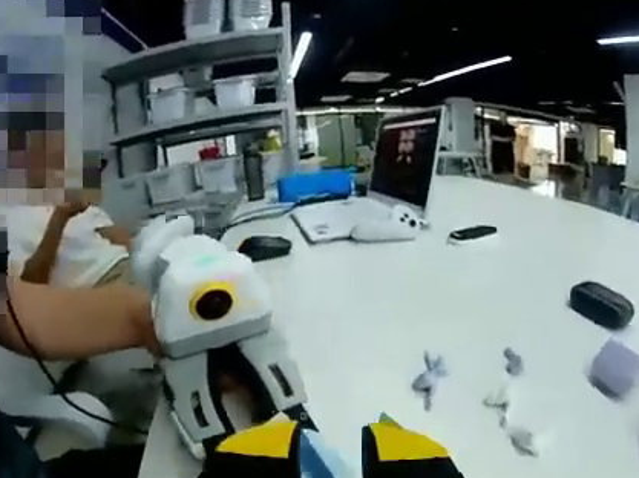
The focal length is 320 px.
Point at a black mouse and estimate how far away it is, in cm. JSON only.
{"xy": [265, 247], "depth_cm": 54.3}
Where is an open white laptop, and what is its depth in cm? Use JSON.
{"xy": [388, 183], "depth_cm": 80.3}
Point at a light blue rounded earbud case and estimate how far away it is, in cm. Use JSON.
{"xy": [316, 474], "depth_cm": 13.4}
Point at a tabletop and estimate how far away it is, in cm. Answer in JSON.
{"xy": [365, 297], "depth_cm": 39.2}
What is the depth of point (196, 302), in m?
0.169
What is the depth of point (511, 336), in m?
0.286
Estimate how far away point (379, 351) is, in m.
0.290
